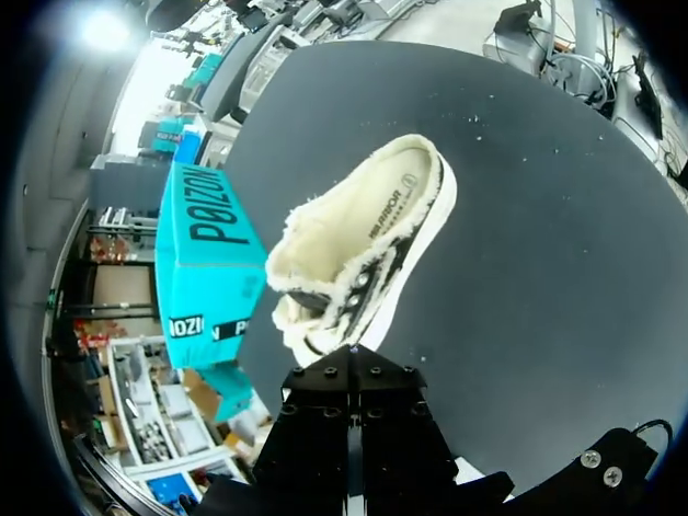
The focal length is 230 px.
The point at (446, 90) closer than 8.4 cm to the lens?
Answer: no
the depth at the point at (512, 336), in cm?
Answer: roughly 14.9 cm
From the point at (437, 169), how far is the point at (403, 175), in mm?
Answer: roughly 42 mm
